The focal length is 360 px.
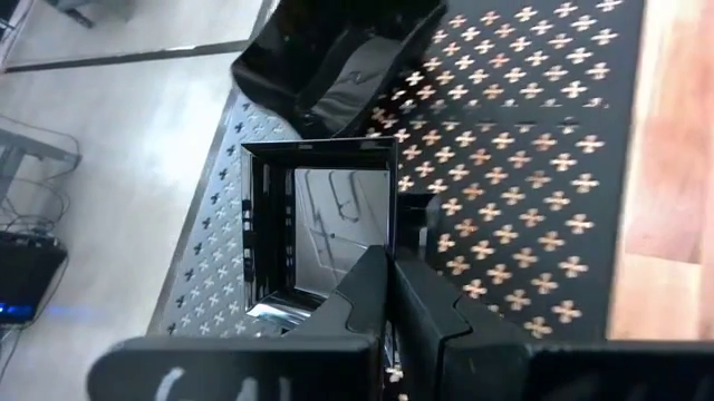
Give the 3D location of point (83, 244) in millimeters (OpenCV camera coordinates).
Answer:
(-1518, 225, 1961)

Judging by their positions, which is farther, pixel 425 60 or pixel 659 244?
pixel 659 244

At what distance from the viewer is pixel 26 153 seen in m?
2.199

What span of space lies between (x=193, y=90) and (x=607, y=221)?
210.4 centimetres

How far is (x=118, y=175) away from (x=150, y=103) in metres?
0.449

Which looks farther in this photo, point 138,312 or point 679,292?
point 138,312

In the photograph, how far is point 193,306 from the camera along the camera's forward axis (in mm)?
208

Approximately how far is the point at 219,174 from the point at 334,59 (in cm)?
10.0

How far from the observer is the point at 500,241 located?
0.470 feet

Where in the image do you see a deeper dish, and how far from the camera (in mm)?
(336, 50), 206 mm

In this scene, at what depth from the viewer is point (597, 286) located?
0.123 meters

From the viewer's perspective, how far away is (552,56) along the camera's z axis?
15.5cm

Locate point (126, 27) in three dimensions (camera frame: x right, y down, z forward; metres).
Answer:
(-1.610, -1.220, 2.466)

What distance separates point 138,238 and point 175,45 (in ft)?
3.837

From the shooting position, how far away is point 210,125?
5.749 feet

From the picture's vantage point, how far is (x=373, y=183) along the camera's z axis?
12.1 cm

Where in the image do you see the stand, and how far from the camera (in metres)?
(524, 167), 0.147 metres

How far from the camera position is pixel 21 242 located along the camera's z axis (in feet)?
6.159

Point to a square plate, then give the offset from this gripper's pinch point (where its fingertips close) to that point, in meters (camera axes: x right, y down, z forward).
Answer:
(325, 235), offset (-0.023, -0.007, 0.022)

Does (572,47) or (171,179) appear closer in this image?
(572,47)
